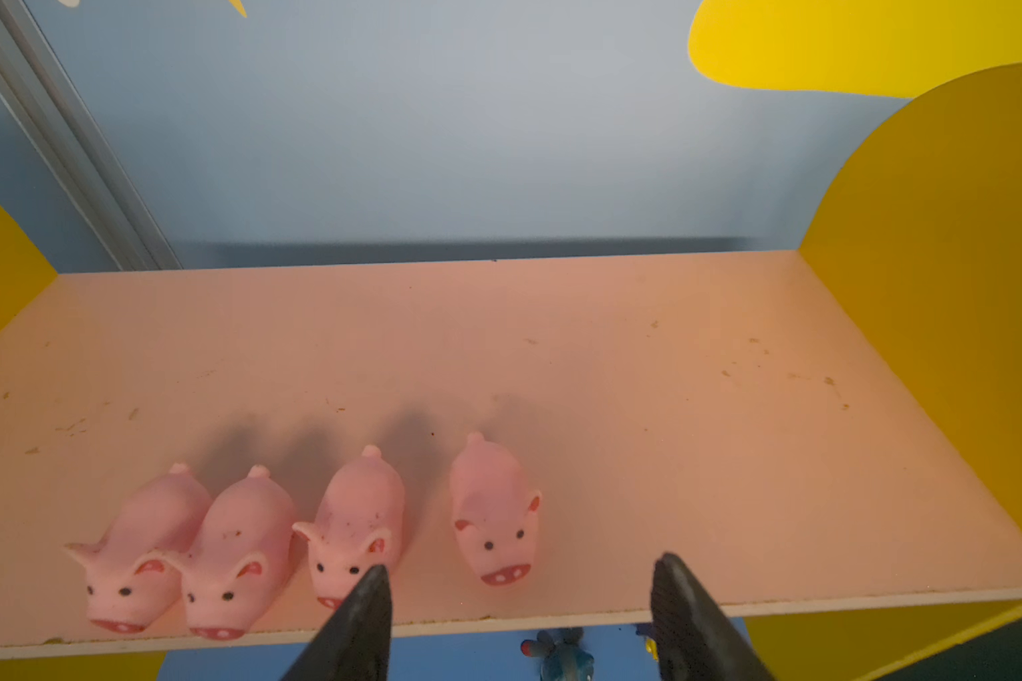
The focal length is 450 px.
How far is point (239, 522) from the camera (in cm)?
15.6
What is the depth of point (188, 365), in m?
0.23
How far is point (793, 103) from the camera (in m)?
0.32
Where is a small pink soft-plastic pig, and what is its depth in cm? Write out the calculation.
Location: (134, 585)
Edge pixels: (117, 515), (178, 594)
Size in pixels = √((178 − 117)² + (594 − 515)²) = 100 px
Real size ≈ 3.3 cm
Distance from the camera = focal length × real size / size in pixels = 450 × 3.3 / 100 = 14.8 cm
